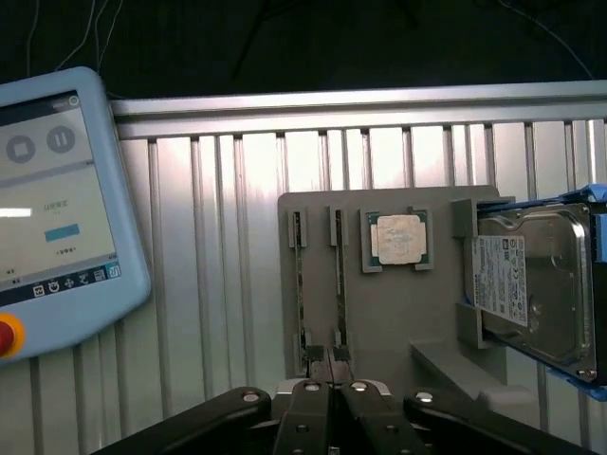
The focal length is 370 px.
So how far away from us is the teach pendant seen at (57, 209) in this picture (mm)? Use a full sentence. In this image, the depth of the teach pendant seen at (57, 209) is roughly 312 mm.
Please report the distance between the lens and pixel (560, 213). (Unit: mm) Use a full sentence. Pixel (560, 213) lies at roughly 217 mm from the camera.
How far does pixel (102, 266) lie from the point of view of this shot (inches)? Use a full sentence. The z-distance from the camera to pixel (102, 266) is 12.2 in.
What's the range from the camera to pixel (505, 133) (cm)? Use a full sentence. From where the picture was taken, pixel (505, 133) is about 35.6 cm away.
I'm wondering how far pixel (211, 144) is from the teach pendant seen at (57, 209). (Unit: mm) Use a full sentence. From the teach pendant seen at (57, 209) to pixel (211, 144) it is 142 mm.
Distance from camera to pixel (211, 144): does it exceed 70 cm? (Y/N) N
